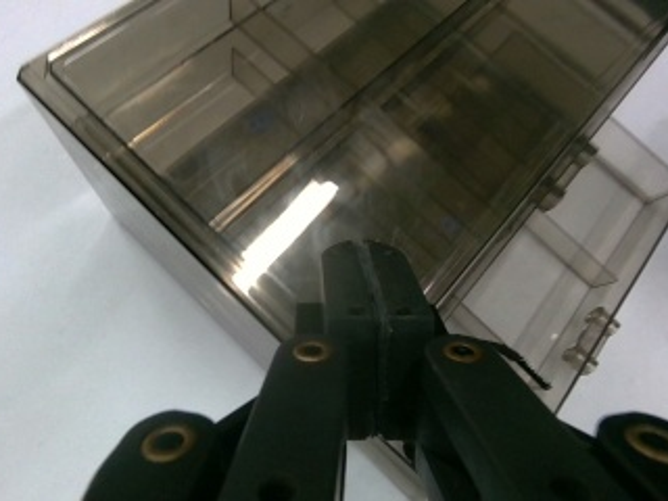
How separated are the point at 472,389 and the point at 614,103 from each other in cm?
14.9

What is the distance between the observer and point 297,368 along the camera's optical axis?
0.068m

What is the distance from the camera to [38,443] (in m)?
0.180

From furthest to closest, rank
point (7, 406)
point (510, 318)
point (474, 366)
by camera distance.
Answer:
point (510, 318), point (7, 406), point (474, 366)

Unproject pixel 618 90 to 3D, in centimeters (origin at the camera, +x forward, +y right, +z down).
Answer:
(16.7, 10.3, -5.8)

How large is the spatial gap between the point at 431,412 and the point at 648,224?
0.885 feet

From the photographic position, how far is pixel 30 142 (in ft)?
0.710

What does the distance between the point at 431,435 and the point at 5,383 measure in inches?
7.52

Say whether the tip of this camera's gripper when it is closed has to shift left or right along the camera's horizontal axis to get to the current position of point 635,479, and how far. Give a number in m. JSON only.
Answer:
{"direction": "right", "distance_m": 0.029}

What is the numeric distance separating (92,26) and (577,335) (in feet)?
0.816

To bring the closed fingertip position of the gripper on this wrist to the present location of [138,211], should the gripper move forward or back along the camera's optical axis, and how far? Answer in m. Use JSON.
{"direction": "forward", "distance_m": 0.019}

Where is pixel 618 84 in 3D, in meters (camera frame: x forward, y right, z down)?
(0.168, 0.103, -0.060)

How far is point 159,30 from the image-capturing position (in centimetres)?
14.8

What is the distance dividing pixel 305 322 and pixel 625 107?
313 millimetres

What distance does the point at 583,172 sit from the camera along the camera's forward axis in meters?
0.280

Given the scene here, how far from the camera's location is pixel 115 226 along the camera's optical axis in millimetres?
213

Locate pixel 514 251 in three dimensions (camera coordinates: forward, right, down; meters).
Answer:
(0.253, 0.099, 0.001)

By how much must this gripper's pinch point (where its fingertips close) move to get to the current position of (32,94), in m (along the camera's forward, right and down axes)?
(0.007, -0.089, -0.050)

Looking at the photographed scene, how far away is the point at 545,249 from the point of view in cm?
25.8

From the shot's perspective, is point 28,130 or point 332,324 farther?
point 28,130

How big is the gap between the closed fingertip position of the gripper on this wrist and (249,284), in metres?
0.028

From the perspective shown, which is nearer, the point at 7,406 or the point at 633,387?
the point at 7,406

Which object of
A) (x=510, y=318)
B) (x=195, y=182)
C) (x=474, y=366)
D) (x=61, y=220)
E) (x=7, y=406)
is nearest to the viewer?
(x=474, y=366)

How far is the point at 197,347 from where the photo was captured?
0.669ft

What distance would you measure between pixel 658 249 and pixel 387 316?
0.878 feet

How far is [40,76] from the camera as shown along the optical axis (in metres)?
0.121

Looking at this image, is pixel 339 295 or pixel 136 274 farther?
pixel 136 274
